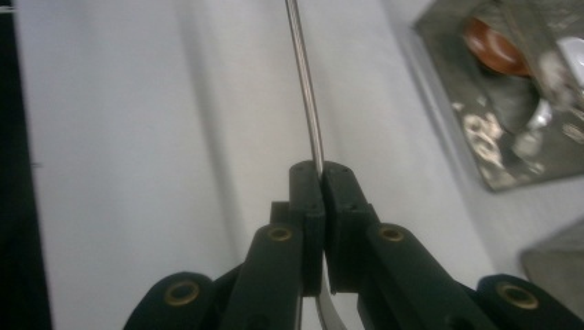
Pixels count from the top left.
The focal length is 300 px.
How much distance separates the camera from the point at <519, 106>? Answer in inches. Just the number.
9.7
What depth would a depth sensor at the camera report for the point at <204, 83>? Answer in inches. Just the number.
7.1
what depth is the point at <283, 118> at
Answer in inches. Just the number.
7.4
Next, the distance between the point at <276, 95> and the point at <287, 80>. Answer in inches. Just the number.
0.6
For this image, determine the depth of the point at <482, 37>. Answer in inches. Just the number.
8.8
